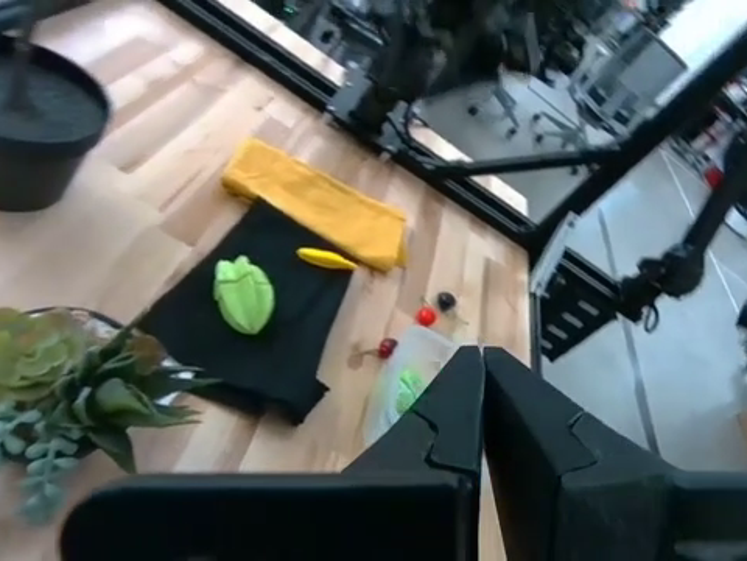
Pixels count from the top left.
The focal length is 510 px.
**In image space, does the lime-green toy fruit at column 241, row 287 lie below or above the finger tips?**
above

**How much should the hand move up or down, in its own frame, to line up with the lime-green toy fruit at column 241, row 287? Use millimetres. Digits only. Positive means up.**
-105

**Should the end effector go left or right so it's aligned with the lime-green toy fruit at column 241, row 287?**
left

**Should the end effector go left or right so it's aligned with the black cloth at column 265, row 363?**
left

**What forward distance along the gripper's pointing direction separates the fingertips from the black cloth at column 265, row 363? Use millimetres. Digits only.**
312

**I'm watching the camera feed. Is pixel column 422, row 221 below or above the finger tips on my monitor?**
above

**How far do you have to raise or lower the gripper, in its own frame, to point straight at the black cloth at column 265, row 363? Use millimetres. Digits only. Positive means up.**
-170

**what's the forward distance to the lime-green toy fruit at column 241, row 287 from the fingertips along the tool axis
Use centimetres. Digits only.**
33.8

